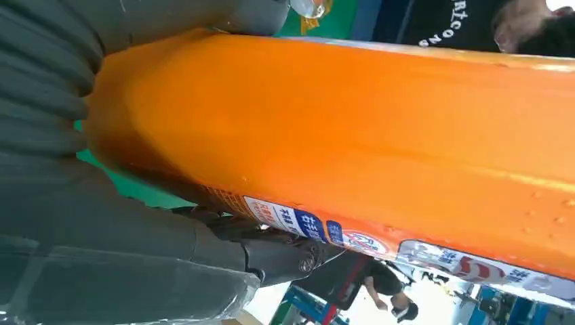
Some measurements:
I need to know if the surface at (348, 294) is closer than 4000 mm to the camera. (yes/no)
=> yes
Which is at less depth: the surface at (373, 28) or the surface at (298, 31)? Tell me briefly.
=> The surface at (298, 31) is in front.
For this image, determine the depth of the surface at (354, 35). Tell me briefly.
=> 720 mm, roughly.
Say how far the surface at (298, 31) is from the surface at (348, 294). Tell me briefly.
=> I get 1466 mm.
